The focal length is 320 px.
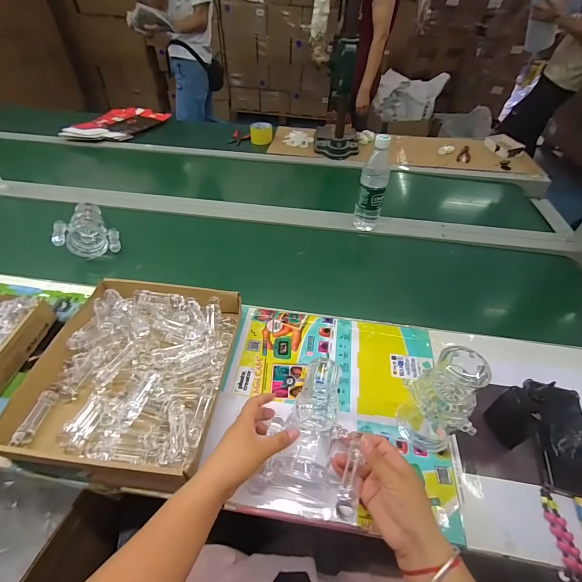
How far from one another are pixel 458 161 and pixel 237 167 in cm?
191.8

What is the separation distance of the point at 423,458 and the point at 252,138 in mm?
1213

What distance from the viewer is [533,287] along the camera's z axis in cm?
92.7

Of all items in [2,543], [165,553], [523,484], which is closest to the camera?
[165,553]

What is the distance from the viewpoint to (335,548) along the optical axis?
516 mm

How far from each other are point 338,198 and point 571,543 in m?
1.260

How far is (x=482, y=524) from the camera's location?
0.408 meters

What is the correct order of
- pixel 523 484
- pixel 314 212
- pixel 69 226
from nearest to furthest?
pixel 523 484
pixel 69 226
pixel 314 212

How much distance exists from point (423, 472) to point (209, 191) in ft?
8.973

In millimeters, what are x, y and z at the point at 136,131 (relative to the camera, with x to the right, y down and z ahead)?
(-610, -629, 1272)

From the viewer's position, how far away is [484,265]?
3.431ft

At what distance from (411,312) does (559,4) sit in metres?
1.981

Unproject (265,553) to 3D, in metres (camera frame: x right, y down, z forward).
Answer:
(-0.041, 0.415, 0.510)

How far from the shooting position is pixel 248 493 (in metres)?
0.426

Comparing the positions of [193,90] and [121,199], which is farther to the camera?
[193,90]

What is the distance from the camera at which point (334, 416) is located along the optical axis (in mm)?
446

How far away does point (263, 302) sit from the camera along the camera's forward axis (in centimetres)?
101.4

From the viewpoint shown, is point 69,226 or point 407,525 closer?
point 407,525

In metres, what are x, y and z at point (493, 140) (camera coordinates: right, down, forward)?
(0.784, -0.581, 1.250)

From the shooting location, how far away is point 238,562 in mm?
483

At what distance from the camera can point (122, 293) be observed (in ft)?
1.965

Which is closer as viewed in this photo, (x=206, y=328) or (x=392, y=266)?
(x=206, y=328)

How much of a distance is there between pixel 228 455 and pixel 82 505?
31.8cm
